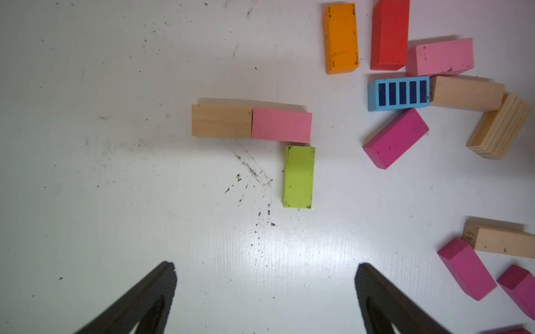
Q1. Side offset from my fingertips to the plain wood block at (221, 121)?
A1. 1.7 inches to the left

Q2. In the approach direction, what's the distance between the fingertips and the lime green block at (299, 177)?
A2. 4.0 inches

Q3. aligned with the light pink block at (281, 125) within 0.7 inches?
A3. No

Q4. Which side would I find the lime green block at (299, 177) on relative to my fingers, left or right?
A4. Right

